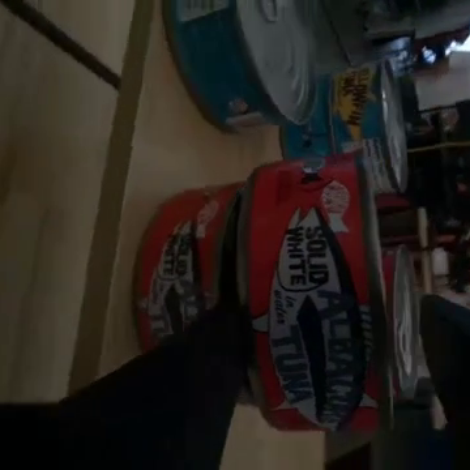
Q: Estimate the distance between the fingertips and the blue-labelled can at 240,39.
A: Roughly 10.8 centimetres.
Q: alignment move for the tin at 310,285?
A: Left by 0.6 centimetres, up by 0.7 centimetres.
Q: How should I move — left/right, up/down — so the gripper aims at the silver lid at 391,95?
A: Right by 5.1 centimetres, up by 4.6 centimetres.
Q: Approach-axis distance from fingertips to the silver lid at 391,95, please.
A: Roughly 17.7 centimetres.
